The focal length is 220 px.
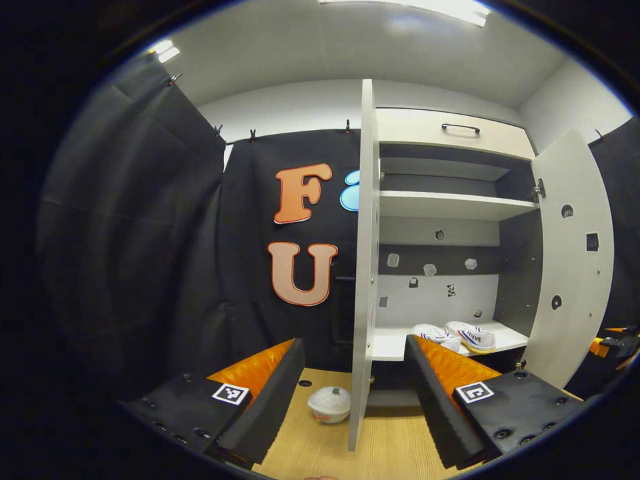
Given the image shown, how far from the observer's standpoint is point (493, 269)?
0.615m

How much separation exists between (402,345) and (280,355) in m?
0.520

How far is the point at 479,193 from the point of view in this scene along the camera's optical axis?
65.7 centimetres

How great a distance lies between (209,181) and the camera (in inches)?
38.42

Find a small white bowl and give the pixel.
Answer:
(329, 403)

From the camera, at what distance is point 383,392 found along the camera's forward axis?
0.468 m

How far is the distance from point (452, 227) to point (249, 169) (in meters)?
1.114

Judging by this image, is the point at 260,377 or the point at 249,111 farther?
the point at 249,111

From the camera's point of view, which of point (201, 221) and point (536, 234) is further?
point (201, 221)

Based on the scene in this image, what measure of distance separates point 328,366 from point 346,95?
194.0 centimetres

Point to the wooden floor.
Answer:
(387, 447)

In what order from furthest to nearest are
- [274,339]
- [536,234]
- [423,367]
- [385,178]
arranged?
[274,339], [385,178], [536,234], [423,367]

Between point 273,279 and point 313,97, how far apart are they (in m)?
1.416

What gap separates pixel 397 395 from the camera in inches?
17.23

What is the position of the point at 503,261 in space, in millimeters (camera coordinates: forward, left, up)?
(580, -680, -90)

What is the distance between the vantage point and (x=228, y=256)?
0.994 m

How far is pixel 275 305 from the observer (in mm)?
1000

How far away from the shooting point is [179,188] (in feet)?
2.531

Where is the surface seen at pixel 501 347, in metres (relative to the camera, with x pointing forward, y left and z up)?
(0.324, -0.444, -0.316)
